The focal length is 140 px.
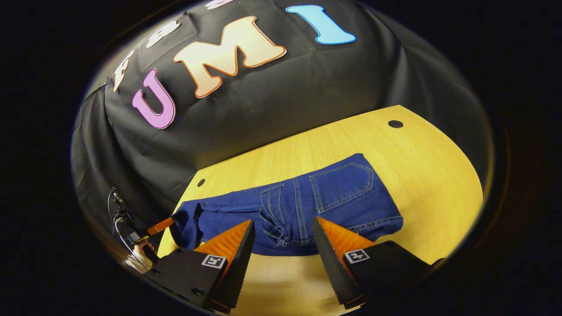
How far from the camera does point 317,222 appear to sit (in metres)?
0.133

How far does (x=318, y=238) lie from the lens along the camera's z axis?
0.383ft

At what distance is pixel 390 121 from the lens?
1.213ft

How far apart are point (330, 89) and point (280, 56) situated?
0.222 m

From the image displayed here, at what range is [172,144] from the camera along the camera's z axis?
0.561 metres

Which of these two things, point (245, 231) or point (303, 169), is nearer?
point (245, 231)

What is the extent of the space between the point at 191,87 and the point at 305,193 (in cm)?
58.9

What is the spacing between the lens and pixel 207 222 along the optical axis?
0.340 m

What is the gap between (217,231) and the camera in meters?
0.305

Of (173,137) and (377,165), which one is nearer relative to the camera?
(377,165)

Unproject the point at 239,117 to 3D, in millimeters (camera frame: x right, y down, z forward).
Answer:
(-167, -197, 513)

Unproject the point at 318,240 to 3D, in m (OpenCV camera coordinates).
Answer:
(0.036, 0.088, 0.114)

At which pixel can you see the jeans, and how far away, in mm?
(307, 206), 234 mm

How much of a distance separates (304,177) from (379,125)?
1.137ft

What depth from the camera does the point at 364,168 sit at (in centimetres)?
25.0

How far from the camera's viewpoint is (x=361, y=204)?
188 mm

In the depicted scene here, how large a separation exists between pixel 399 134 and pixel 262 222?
1.569 feet

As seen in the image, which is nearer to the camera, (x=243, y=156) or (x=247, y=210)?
(x=247, y=210)

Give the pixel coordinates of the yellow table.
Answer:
(439, 184)
